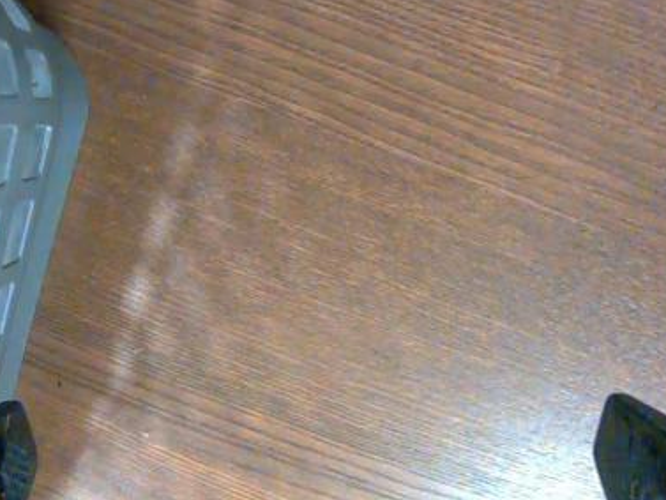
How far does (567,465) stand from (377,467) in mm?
87

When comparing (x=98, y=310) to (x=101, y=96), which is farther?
(x=98, y=310)

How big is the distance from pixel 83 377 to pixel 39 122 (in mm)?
140

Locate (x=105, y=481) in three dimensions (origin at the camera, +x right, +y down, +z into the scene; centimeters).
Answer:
(-12.1, 12.2, 30.4)

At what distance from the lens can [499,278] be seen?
0.252 metres

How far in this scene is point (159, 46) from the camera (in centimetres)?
25.3

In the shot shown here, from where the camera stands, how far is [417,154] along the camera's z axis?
0.246 m

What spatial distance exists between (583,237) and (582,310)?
32 mm

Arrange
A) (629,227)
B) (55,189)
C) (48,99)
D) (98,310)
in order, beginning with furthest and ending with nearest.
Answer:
(98,310) → (55,189) → (629,227) → (48,99)

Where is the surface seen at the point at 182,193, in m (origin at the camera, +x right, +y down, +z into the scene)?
(-0.070, -0.027, 0.266)

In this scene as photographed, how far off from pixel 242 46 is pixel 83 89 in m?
0.078

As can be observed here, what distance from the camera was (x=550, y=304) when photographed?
0.824 feet

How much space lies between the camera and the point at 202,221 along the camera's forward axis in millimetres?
267

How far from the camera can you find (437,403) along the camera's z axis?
10.53 inches

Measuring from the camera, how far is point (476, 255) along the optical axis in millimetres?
251

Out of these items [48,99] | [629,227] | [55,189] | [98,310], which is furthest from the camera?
[98,310]

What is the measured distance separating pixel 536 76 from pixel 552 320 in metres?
0.104

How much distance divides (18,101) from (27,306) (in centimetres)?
12.1

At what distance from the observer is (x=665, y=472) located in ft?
0.261

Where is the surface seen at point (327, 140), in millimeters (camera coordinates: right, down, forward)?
(-3, -48, 251)

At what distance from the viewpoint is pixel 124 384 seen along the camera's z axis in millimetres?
290

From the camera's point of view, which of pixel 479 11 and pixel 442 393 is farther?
pixel 442 393

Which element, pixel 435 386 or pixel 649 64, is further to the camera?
pixel 435 386
